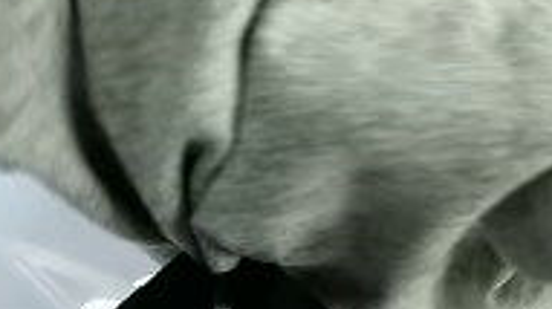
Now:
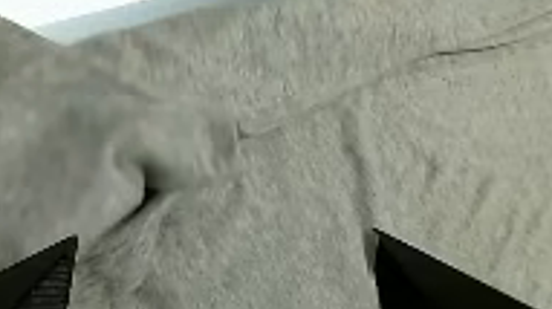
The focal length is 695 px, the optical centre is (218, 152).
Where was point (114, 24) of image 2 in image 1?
out of view
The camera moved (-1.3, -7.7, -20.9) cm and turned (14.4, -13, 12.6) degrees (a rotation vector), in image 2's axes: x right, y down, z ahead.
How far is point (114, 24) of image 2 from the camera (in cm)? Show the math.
In image 1: out of view, so can't triangulate
Estimated depth: about 34.2 cm
